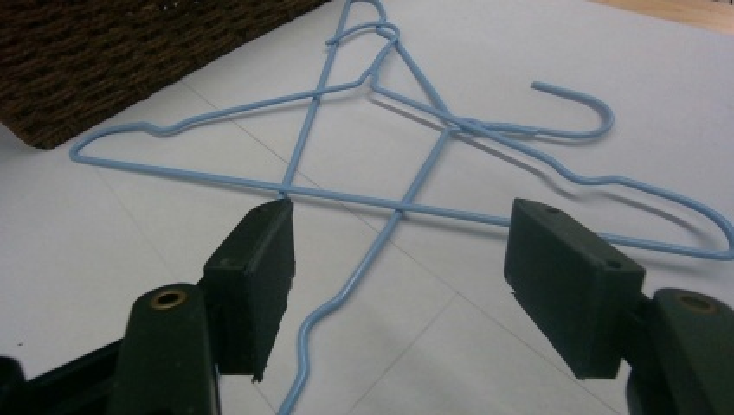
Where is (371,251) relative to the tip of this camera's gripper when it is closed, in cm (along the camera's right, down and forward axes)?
(-0.6, 1.6, 8.1)

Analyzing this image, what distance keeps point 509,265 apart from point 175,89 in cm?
30.7

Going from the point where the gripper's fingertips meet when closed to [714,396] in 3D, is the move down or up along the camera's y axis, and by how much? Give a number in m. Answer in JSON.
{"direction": "down", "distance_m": 0.018}

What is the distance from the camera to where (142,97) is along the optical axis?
0.989ft

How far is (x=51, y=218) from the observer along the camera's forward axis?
0.23m

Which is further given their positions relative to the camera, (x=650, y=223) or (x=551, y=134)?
(x=551, y=134)

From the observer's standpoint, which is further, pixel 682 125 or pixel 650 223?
pixel 682 125

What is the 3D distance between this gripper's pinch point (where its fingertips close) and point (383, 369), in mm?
78

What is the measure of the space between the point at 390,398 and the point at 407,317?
0.115 feet

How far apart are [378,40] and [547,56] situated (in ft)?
0.45

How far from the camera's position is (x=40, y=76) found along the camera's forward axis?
0.827 feet

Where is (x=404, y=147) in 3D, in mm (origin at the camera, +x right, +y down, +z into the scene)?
(24, -38, 240)

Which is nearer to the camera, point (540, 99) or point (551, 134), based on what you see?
point (551, 134)

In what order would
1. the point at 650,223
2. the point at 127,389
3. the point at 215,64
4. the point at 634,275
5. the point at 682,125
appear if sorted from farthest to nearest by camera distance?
the point at 215,64 → the point at 682,125 → the point at 650,223 → the point at 634,275 → the point at 127,389

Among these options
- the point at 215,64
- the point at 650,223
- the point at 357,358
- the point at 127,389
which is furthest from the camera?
the point at 215,64

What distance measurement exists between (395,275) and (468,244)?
0.04 meters

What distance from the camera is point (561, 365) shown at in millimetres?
152

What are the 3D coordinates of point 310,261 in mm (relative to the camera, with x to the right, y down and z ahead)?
(-29, 29, 196)

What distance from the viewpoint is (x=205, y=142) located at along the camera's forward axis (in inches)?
10.36

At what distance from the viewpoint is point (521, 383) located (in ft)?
0.49

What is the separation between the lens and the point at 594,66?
0.890ft

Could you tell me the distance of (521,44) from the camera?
0.30m

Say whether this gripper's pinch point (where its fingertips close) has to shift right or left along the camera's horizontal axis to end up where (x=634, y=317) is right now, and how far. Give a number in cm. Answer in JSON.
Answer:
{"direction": "right", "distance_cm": 4.0}

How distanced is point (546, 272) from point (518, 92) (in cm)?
21.1

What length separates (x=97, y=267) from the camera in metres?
0.21

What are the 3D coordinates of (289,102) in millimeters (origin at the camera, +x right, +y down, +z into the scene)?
(-57, -78, 282)

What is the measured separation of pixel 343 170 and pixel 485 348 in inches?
5.06
